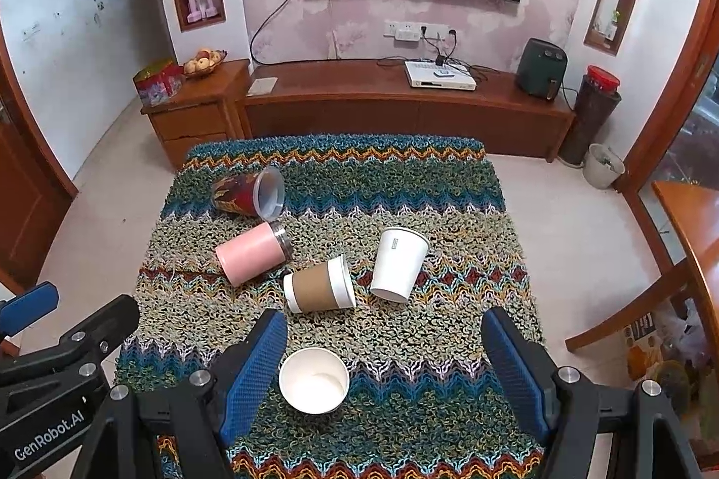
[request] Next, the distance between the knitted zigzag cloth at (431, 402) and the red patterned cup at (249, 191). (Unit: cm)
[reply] approx 39.3cm
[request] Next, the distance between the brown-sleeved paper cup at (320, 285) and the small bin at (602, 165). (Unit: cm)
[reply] approx 175.2cm
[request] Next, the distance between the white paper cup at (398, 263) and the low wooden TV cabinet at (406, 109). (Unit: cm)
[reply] approx 114.9cm
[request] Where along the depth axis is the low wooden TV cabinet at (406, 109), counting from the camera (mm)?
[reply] 1373mm or so.
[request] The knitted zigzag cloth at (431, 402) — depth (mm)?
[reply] About 344mm from the camera.
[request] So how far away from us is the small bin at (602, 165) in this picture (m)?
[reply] Around 1.443m.
